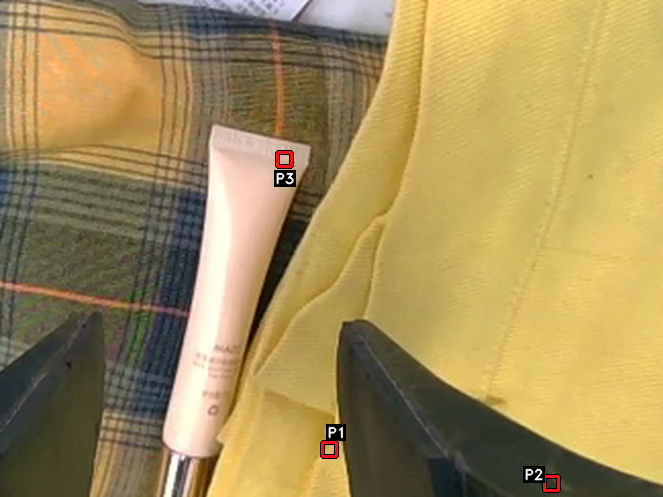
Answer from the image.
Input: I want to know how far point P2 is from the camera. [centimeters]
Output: About 7.6 cm.
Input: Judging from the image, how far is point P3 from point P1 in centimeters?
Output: Close to 8.2 cm.
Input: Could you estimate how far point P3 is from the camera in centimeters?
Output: Roughly 23.2 cm.
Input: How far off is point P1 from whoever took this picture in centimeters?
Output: Close to 22.2 cm.
